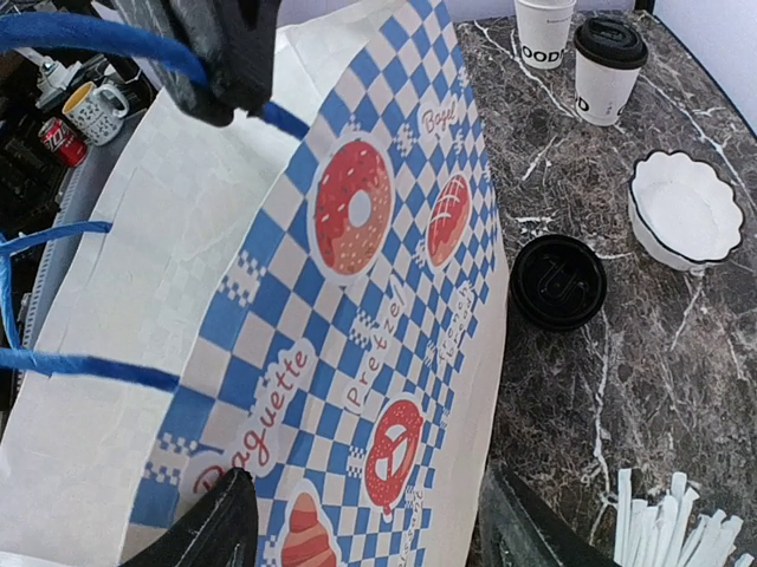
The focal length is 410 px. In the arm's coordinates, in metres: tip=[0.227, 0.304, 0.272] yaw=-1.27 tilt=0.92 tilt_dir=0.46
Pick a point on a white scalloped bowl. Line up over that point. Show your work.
White scalloped bowl: at (686, 213)
Spot straight below the gripper: (408, 480)
Error right in the image ≈ 0.303 m
Error up in the image ≈ 0.223 m
Image right, in the arm's axes = (cos(yaw), sin(yaw)) = (cos(-1.27), sin(-1.27)) = (0.296, -0.955)
Image up, in the arm's axes = (-sin(yaw), cos(yaw)) = (0.955, 0.296)
Move = error right · image right + error up · image up = 0.303 · (0.296, -0.955) + 0.223 · (0.955, 0.296) = (0.303, -0.223) m
New position = tip + move = (0.227, 0.304) + (0.303, -0.223) = (0.530, 0.081) m
Length of the move = √(0.303² + (-0.223)²) = 0.376 m
Already lined up (within 0.02 m)? 0.376 ≥ 0.02, so no
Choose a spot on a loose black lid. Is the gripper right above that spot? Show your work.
Loose black lid: at (556, 282)
Spot straight below the gripper: (408, 480)
Error right in the image ≈ 0.125 m
Error up in the image ≈ 0.158 m
Image right, in the arm's axes = (cos(yaw), sin(yaw)) = (cos(-1.27), sin(-1.27)) = (0.296, -0.955)
Image up, in the arm's axes = (-sin(yaw), cos(yaw)) = (0.955, 0.296)
Move = error right · image right + error up · image up = 0.125 · (0.296, -0.955) + 0.158 · (0.955, 0.296) = (0.188, -0.073) m
New position = tip + move = (0.227, 0.304) + (0.188, -0.073) = (0.415, 0.231) m
Length of the move = √(0.188² + (-0.073)²) = 0.202 m
Lined up (within 0.02 m)? 0.202 ≥ 0.02, so no
